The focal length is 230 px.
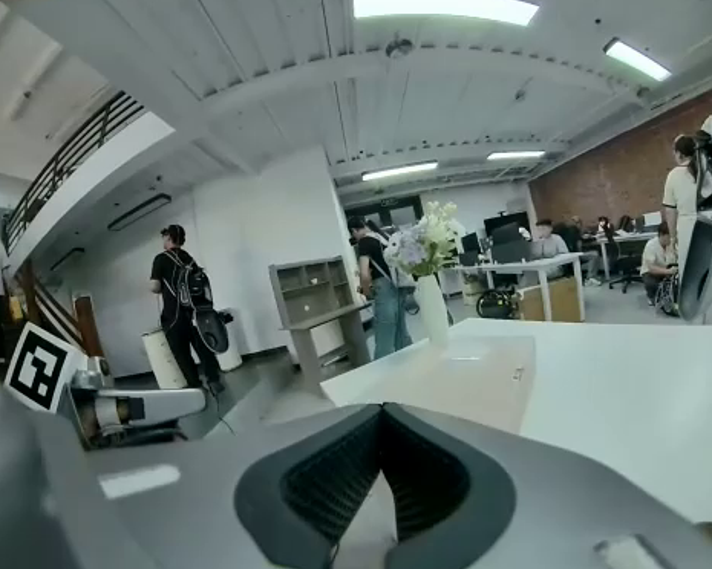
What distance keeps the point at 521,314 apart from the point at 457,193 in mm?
3566

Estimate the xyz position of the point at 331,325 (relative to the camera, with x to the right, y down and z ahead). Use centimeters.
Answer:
(-26.4, 42.9, 244.8)

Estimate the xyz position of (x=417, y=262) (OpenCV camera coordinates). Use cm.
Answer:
(15.8, -5.9, 58.6)

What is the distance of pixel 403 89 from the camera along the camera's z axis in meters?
2.08

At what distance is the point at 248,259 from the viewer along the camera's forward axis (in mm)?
2991

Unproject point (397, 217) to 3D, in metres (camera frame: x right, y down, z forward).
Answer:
(0.852, -1.414, 4.741)

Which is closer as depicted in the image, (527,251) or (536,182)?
(527,251)

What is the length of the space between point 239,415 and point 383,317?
4.609 ft

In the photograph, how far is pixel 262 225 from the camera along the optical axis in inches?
117.42

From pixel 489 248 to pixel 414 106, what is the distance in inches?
82.27

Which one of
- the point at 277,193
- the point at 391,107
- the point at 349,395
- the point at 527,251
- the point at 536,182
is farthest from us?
the point at 536,182

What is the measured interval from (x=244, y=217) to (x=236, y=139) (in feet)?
3.27

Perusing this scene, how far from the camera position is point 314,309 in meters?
2.43

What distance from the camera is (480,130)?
9.958ft

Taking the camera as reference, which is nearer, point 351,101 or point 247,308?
point 351,101

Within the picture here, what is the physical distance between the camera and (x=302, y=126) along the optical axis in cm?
246.9

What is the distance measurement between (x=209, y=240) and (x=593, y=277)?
6.06m

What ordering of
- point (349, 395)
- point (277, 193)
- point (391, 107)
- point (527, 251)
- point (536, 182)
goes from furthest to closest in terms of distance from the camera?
point (536, 182) > point (277, 193) > point (391, 107) > point (527, 251) > point (349, 395)

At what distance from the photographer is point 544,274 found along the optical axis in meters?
1.80

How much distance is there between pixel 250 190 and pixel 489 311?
11.376ft

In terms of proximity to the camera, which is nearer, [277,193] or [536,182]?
[277,193]

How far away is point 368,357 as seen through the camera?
8.001ft

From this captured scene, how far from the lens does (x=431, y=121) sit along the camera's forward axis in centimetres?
274.9
